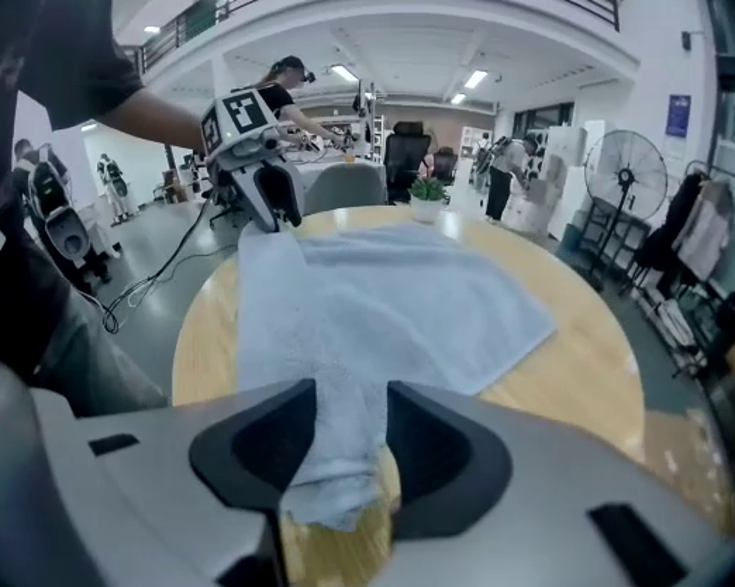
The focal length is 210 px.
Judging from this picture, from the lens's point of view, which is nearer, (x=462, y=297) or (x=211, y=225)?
(x=462, y=297)

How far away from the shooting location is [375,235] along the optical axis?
1.086ft

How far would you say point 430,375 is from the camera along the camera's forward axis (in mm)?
136

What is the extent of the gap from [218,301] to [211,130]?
22.3 centimetres

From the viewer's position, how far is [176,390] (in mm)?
130

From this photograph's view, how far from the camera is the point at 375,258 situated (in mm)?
282

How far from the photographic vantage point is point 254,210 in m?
0.243

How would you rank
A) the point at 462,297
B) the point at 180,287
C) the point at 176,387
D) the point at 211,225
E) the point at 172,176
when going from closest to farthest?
the point at 176,387, the point at 462,297, the point at 180,287, the point at 211,225, the point at 172,176

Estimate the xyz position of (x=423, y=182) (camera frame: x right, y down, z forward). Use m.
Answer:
(0.116, -0.224, 0.395)

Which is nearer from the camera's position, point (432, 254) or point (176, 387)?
point (176, 387)

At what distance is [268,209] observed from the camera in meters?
0.249

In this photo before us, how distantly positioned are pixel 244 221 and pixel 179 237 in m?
0.904

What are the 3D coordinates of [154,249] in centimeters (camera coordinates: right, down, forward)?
(-259.5, -49.6, 185.2)

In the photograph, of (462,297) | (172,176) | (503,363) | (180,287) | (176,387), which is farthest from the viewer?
(172,176)

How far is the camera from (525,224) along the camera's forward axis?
125.49 inches

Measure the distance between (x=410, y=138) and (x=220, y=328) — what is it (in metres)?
2.417

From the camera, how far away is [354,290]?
0.227 meters

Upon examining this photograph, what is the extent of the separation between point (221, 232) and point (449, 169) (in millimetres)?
4418

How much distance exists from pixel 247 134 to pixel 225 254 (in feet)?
6.814

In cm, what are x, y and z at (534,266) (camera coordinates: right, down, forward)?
(28.2, -4.1, 31.1)

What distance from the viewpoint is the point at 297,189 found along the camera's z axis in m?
0.289

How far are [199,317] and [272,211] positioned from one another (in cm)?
16.1

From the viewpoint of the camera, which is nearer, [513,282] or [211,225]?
[513,282]
